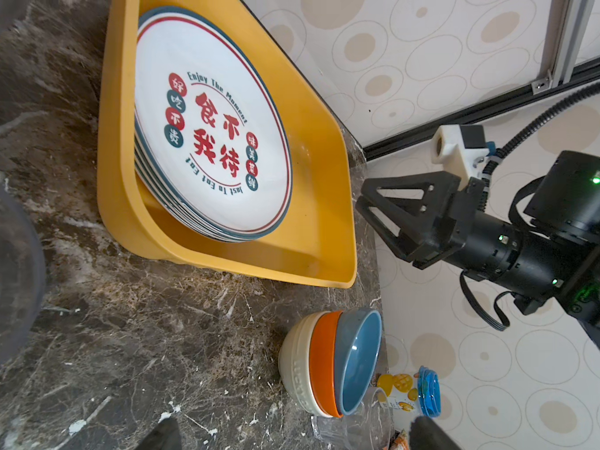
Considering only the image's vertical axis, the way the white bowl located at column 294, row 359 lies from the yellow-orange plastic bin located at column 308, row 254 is down.
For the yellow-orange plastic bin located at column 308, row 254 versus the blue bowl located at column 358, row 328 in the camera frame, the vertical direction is up.
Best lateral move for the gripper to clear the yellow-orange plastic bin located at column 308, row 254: left.
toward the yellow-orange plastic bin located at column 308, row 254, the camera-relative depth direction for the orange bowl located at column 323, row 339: farther
